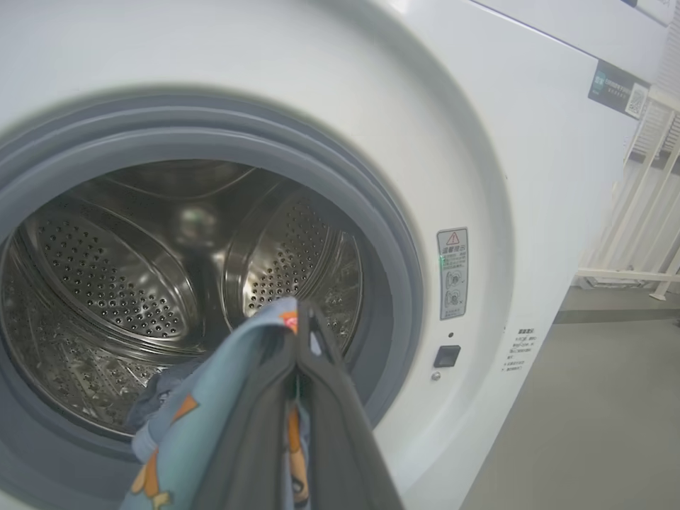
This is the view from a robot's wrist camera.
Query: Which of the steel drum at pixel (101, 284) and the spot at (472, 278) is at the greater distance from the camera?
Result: The steel drum at pixel (101, 284)
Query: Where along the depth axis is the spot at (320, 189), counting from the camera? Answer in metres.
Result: About 0.211 metres
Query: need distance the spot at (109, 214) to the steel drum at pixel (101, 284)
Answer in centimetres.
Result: About 12.5 centimetres
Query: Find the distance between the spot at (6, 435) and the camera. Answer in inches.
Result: About 7.6 inches
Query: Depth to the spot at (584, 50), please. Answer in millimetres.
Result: About 230 millimetres
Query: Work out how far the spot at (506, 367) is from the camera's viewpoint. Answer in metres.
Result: About 0.326 metres
